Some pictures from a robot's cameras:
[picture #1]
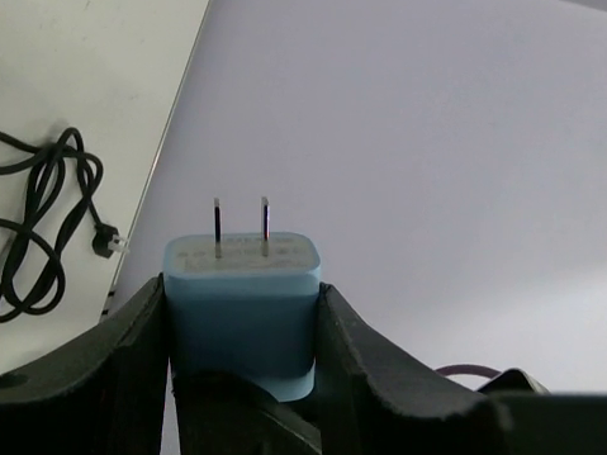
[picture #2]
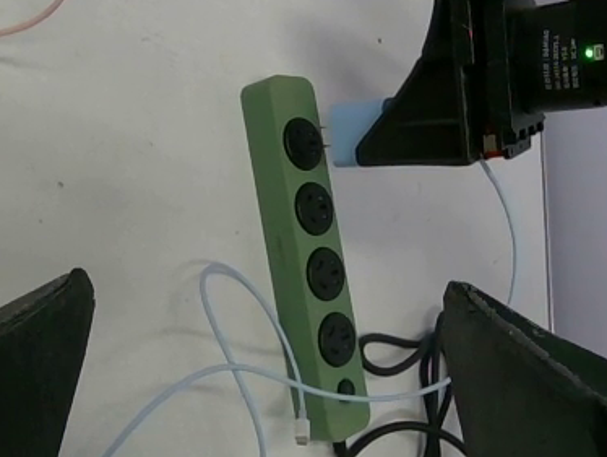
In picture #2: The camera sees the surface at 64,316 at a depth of 0.130 meters.
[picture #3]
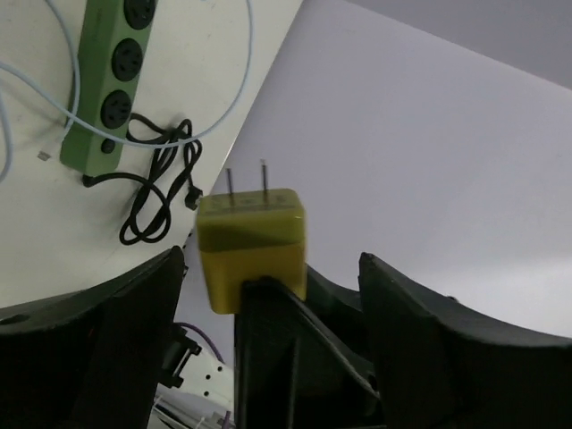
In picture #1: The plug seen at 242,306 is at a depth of 0.124 meters.
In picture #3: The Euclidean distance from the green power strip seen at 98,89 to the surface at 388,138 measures 0.615 meters.
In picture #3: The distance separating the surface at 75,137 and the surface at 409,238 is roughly 0.646 meters.
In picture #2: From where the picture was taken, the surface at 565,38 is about 0.309 meters away.
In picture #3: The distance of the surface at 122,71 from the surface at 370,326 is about 0.298 meters.
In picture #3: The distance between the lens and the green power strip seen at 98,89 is 0.293 meters.
